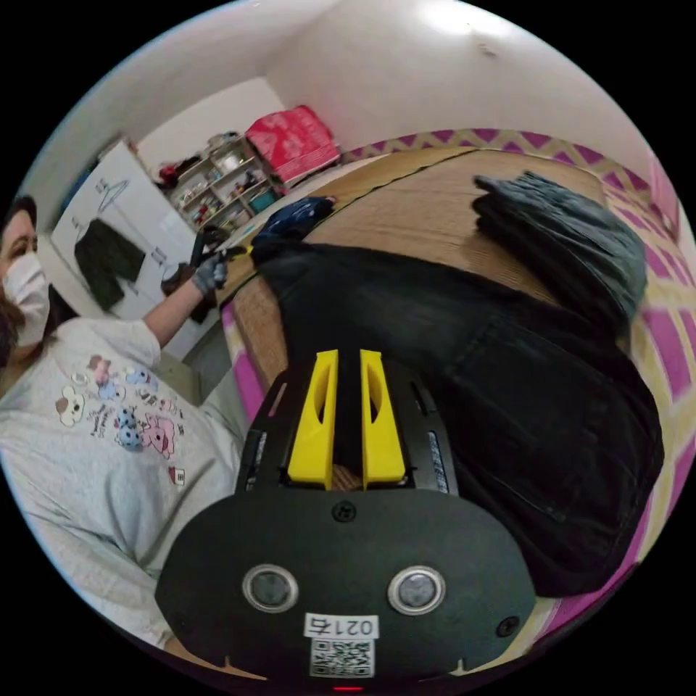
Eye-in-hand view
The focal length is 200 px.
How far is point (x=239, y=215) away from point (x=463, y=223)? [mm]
Roughly 2851 mm.
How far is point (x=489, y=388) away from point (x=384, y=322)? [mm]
Roughly 174 mm.
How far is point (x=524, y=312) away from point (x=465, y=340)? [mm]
Roughly 102 mm.
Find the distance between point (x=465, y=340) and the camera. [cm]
Depth: 23.8 cm.
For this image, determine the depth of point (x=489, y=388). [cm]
Depth: 19.5 cm.
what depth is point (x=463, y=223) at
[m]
Depth: 0.386 m.
